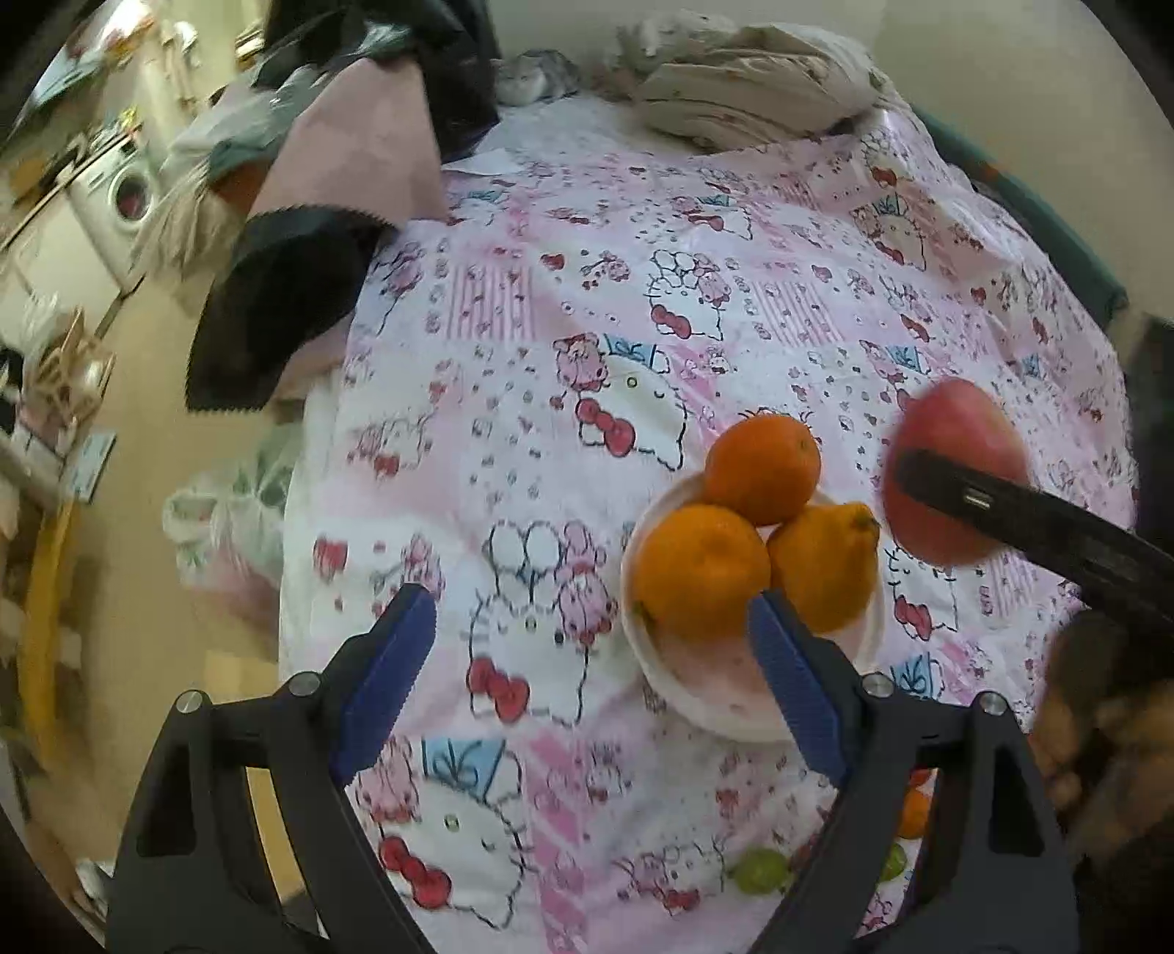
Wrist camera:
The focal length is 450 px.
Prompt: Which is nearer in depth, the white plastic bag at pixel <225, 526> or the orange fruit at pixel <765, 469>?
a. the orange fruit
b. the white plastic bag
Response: a.

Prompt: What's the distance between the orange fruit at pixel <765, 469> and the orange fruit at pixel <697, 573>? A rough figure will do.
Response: 3 in

